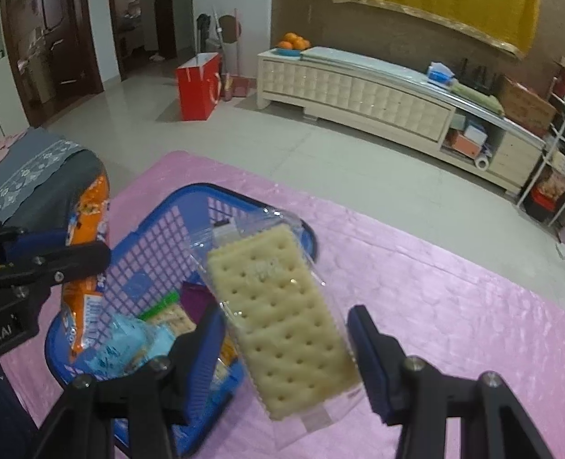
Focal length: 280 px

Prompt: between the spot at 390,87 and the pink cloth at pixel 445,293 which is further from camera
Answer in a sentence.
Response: My answer is the spot at 390,87.

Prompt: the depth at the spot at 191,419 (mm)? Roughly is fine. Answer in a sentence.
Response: That's 63 mm.

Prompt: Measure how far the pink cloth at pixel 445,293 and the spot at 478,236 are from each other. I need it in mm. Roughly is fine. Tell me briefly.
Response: Roughly 956 mm in a straight line.

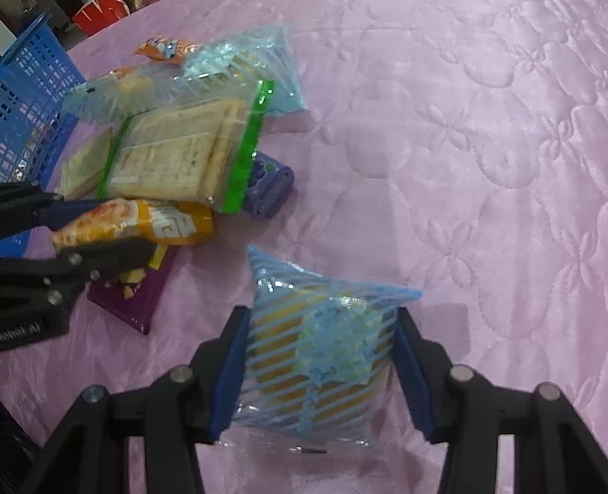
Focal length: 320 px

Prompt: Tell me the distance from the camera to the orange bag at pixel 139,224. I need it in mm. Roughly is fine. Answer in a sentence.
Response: That's 139 mm.

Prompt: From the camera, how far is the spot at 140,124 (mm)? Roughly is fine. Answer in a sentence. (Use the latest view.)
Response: The spot at 140,124 sits about 176 mm away.

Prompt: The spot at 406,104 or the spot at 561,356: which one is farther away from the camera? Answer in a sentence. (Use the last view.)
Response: The spot at 406,104 is the more distant one.

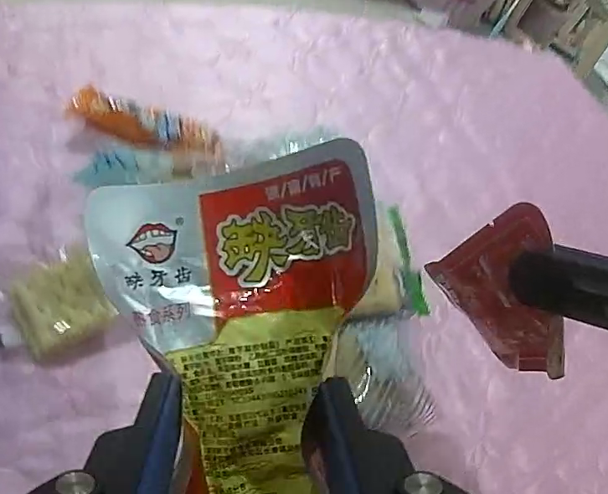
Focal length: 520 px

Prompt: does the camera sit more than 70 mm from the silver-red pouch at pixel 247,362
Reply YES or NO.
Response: YES

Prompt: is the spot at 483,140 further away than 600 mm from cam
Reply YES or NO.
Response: NO

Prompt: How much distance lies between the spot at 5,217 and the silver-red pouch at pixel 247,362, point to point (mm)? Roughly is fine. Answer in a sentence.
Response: The distance is about 231 mm.

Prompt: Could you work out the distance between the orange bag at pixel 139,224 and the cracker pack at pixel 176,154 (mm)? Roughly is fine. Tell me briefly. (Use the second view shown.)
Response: roughly 42 mm

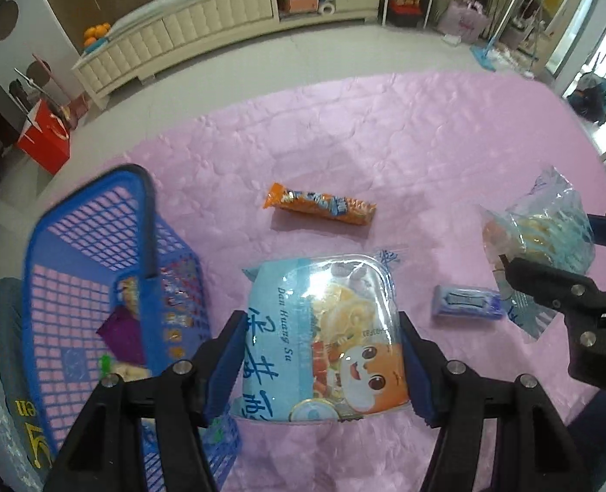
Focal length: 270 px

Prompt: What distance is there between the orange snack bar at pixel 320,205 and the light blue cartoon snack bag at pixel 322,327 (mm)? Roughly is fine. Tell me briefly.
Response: Close to 154 mm.

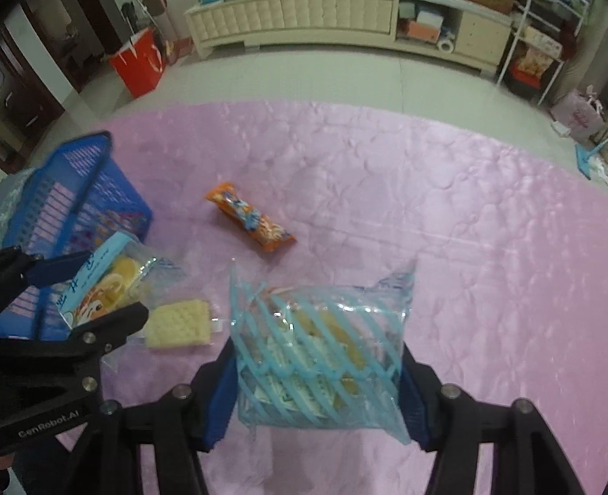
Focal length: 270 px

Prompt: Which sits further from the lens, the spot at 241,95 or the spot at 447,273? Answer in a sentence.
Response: I think the spot at 241,95.

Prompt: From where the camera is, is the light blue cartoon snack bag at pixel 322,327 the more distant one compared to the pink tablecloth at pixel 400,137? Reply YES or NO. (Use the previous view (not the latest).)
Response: NO

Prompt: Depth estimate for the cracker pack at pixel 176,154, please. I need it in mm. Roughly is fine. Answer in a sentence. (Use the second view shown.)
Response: The cracker pack at pixel 176,154 sits about 152 mm away.

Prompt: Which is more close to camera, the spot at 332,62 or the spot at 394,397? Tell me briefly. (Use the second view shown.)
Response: Looks like the spot at 394,397.

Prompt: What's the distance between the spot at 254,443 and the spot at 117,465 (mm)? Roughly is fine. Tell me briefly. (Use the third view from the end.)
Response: 44 mm

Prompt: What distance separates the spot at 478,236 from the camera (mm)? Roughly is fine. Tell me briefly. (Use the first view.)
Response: 1063 mm from the camera.

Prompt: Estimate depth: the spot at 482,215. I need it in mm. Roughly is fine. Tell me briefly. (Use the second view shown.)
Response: Around 137 mm.

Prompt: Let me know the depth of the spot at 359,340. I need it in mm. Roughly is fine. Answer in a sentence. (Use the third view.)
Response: It's roughly 264 mm from the lens.

